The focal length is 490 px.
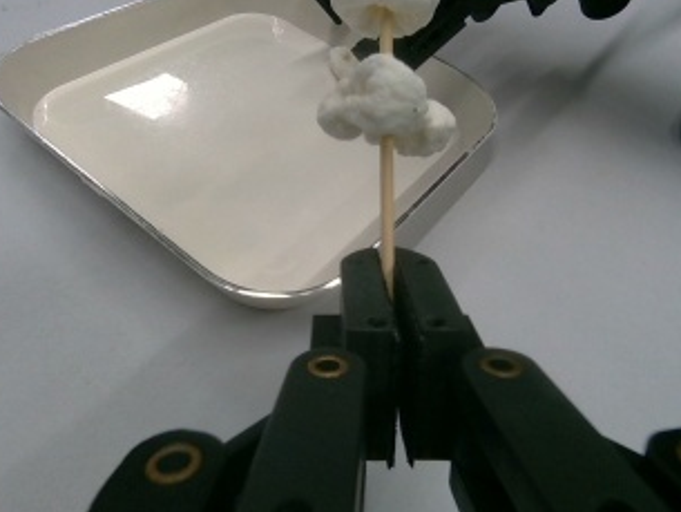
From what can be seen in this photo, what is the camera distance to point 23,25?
213 mm

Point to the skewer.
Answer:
(387,204)

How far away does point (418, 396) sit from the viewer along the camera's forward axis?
75 mm

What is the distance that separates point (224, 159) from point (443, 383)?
0.134m

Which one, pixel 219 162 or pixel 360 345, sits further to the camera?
pixel 219 162

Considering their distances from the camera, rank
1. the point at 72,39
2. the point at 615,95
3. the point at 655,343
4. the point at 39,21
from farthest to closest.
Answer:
the point at 615,95
the point at 39,21
the point at 72,39
the point at 655,343

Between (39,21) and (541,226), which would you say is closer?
(541,226)

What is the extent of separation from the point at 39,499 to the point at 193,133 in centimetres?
13.0

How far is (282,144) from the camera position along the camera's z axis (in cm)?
19.2

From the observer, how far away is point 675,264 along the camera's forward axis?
0.632ft

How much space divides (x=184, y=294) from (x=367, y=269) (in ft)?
0.243

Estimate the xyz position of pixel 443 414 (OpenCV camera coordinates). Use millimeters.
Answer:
(16, 25, 75)

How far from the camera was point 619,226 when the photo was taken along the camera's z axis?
0.201 meters

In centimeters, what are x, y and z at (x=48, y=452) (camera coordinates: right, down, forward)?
(-7.1, 4.7, 11.4)

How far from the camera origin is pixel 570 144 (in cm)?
23.0

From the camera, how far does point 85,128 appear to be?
17.9 cm

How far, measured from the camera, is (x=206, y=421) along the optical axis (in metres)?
0.126

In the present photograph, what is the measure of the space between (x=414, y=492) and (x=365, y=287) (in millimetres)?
67
